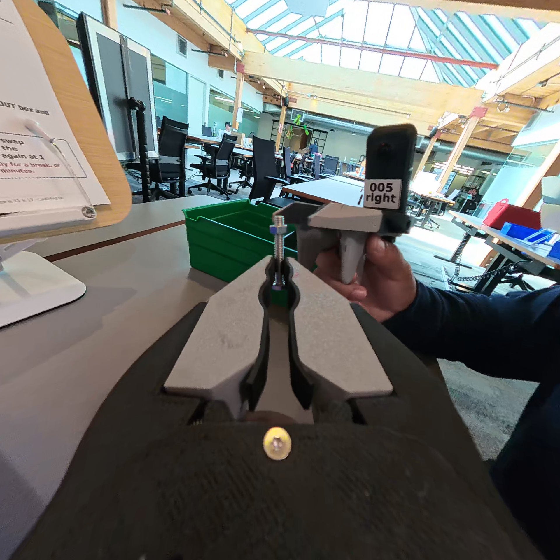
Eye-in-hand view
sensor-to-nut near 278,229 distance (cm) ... 13
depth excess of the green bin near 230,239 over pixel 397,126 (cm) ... 14
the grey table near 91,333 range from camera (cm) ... 26
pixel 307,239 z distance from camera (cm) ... 20
